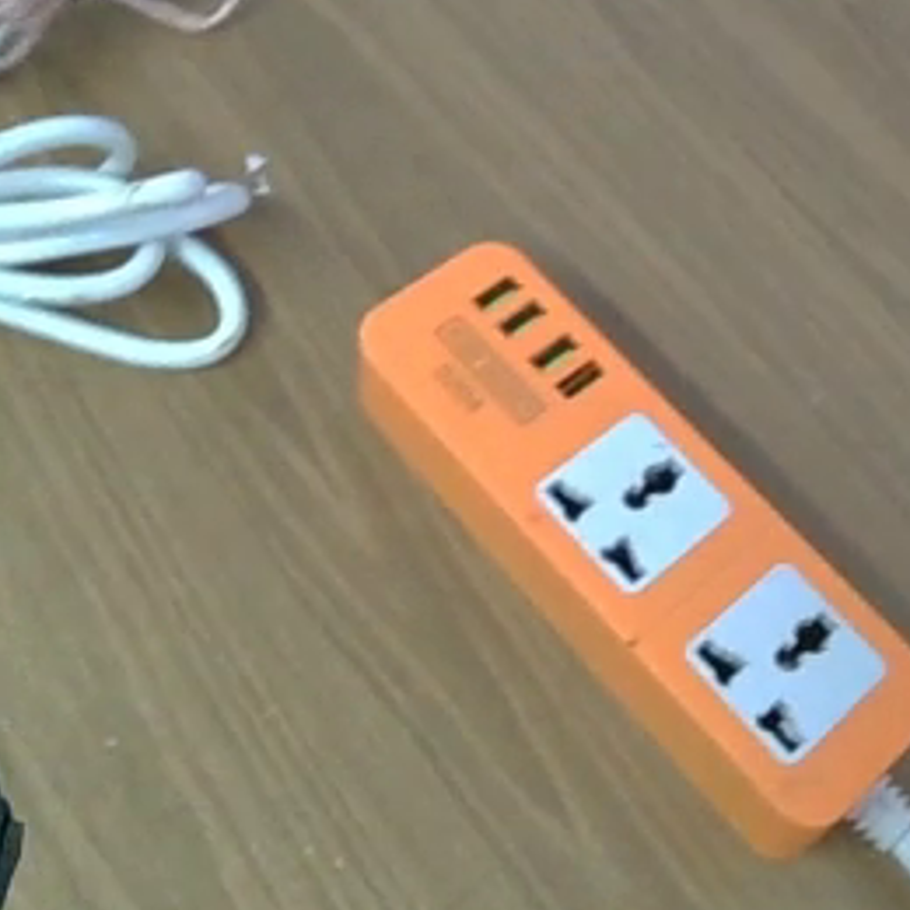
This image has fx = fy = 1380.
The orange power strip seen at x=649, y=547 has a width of 0.053 m.
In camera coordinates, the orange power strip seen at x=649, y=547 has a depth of 0.310 m.
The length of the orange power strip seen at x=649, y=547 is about 0.157 m.
